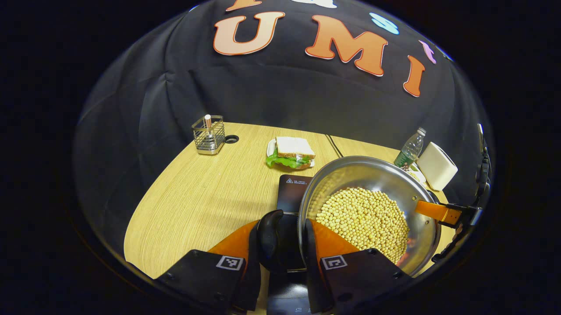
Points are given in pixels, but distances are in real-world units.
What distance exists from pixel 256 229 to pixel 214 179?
226 millimetres

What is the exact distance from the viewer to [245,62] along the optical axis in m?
0.435

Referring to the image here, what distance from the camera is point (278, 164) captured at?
0.367 meters

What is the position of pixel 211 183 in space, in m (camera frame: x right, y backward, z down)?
(-0.156, -0.282, 0.064)

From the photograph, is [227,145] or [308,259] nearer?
[308,259]

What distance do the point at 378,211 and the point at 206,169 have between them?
38.2cm

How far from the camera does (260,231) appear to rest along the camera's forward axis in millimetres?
105

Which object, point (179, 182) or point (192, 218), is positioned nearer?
point (192, 218)

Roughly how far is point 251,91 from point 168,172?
47.5 centimetres

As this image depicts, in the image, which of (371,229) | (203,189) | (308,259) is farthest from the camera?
(203,189)

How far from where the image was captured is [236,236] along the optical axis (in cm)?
9.6

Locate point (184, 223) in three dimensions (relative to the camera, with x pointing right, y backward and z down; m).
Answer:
(-0.180, -0.189, 0.136)

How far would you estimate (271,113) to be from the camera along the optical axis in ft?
1.939

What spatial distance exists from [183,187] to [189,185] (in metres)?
0.018

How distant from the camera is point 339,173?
204 millimetres

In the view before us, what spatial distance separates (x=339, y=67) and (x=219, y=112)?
23.25 inches

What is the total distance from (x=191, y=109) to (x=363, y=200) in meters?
0.810

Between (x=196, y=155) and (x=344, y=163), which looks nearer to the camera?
(x=344, y=163)

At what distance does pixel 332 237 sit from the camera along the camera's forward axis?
3.50 inches

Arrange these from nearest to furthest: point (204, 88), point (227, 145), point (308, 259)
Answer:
point (308, 259), point (227, 145), point (204, 88)

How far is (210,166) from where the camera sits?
327mm

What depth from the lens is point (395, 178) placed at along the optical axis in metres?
0.190

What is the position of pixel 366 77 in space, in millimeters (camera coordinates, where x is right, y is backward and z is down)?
(368, -417, -397)
